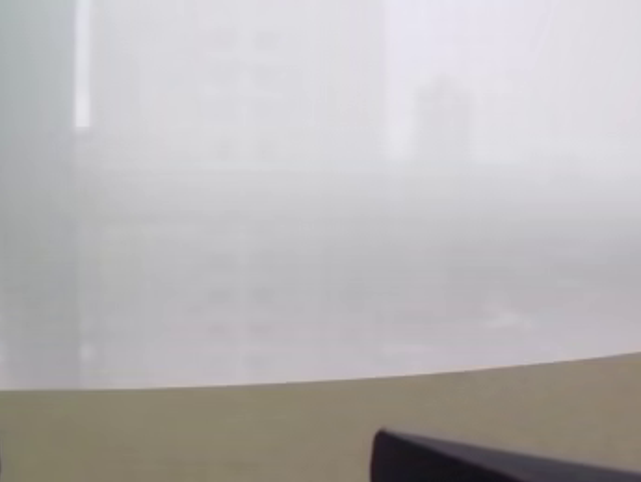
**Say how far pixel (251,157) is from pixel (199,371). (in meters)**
0.239

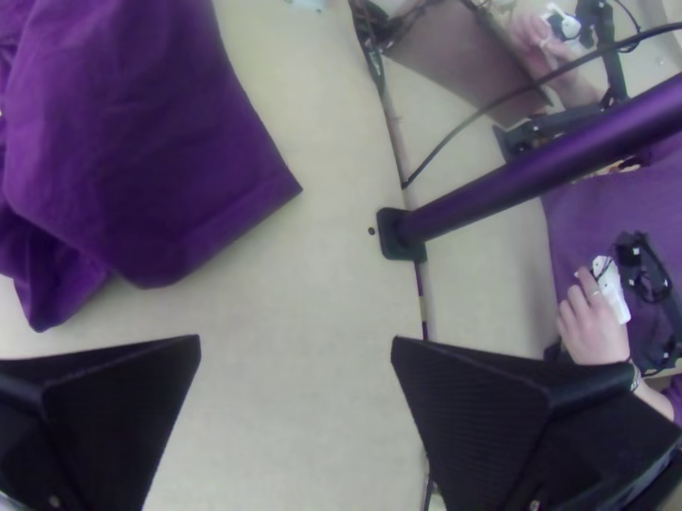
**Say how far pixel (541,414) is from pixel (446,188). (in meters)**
0.337

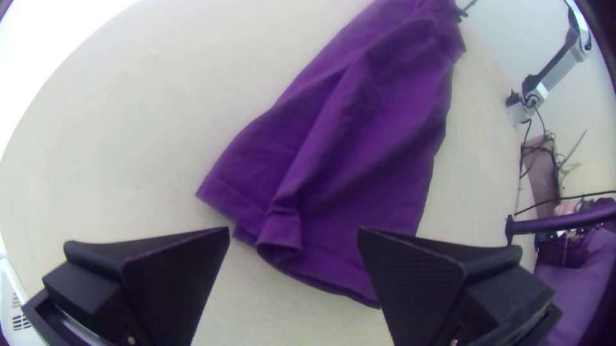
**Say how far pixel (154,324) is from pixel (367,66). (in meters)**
0.251

